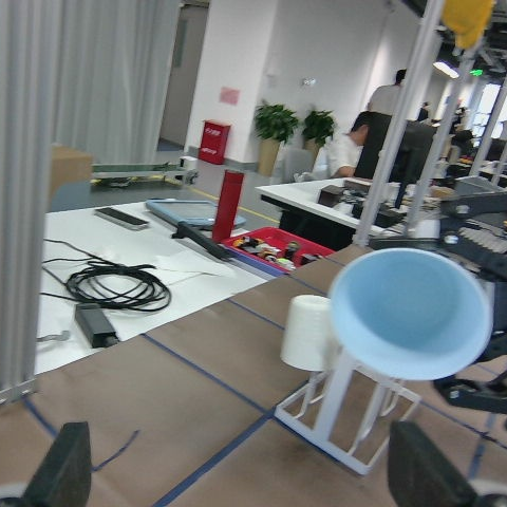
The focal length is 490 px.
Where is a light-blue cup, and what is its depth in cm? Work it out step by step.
Pixel: (411, 314)
Edges: (331, 314), (491, 314)
Apparent span = 491 − 331 = 160 px
Real span ≈ 11.1 cm
Distance = focal length × real span / apparent span = 490 × 11.1 / 160 = 34.0 cm
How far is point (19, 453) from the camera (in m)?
0.511
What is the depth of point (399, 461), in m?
0.138
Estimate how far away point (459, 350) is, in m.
0.312
